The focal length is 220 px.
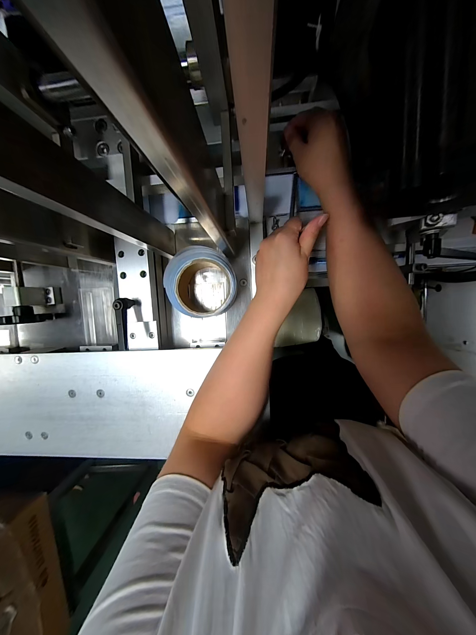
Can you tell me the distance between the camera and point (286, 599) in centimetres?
13.8

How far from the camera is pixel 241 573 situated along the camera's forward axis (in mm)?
154

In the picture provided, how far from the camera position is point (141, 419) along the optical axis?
352 millimetres

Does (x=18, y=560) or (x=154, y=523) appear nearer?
(x=154, y=523)

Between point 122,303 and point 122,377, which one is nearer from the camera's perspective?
point 122,303

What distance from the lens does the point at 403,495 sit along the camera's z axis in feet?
0.536

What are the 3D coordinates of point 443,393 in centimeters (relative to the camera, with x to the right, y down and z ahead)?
(17.8, 6.6, 19.0)

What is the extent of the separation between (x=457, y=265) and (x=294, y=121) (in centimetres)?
35.5

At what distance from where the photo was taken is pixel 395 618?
0.118 metres

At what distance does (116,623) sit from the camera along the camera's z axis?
0.147 meters

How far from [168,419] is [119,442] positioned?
3.65 inches

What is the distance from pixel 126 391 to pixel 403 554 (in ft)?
1.161

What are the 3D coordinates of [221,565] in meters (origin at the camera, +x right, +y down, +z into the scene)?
(-0.012, 0.179, 0.159)

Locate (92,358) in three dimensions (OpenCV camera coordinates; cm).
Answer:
(-23.1, 6.5, 35.0)

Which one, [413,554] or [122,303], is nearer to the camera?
[413,554]

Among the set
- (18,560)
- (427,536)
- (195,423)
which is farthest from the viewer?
(18,560)

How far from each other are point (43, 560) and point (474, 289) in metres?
1.438

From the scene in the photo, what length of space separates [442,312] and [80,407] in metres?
0.901

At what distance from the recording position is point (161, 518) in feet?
0.660

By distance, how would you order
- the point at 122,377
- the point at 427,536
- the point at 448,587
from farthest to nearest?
the point at 122,377 → the point at 427,536 → the point at 448,587

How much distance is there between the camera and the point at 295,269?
0.852ft

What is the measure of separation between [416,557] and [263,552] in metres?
0.099

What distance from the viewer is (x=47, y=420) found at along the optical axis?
37.1cm
